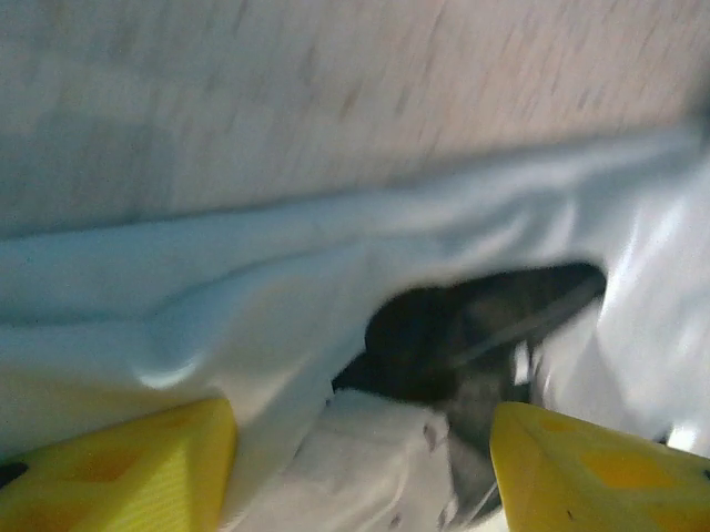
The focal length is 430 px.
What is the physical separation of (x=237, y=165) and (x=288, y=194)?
0.013m

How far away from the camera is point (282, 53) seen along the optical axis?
0.089 metres

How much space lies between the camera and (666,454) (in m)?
0.068

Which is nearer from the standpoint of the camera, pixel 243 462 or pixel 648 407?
pixel 243 462

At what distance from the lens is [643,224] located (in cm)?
16.8

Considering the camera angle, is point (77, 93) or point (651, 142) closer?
point (77, 93)

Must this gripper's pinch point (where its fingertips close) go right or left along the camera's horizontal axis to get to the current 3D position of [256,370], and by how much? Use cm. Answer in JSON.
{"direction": "left", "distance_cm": 2.2}

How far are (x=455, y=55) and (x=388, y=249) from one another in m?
0.054

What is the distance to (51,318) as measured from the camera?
0.077 meters

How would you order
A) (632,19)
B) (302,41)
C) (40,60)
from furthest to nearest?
1. (632,19)
2. (302,41)
3. (40,60)

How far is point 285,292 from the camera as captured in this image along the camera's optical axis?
0.313 feet

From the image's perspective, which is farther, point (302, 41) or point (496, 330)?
point (496, 330)

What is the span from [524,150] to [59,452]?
0.439ft

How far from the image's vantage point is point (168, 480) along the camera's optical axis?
0.066 meters

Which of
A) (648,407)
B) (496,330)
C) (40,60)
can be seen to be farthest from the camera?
(648,407)

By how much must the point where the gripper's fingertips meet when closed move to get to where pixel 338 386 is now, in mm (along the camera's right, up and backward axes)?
(-5, 6, -9)

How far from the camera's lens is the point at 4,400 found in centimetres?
7.2

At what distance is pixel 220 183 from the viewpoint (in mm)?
87

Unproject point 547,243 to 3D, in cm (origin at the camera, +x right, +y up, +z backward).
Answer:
(6.1, 0.7, -13.6)

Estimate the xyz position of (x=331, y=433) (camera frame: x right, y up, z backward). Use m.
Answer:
(-0.005, -0.039, -0.098)

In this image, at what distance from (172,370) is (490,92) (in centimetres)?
10.7

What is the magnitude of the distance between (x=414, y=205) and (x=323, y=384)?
5.1 centimetres

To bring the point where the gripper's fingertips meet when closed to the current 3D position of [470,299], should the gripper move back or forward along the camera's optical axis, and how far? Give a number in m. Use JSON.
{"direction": "forward", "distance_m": 0.023}

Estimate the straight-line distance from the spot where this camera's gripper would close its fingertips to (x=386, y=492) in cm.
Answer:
2.1

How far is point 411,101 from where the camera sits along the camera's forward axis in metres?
0.107

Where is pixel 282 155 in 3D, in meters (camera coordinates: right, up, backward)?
(-0.016, 0.024, -0.093)

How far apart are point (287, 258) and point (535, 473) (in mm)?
63
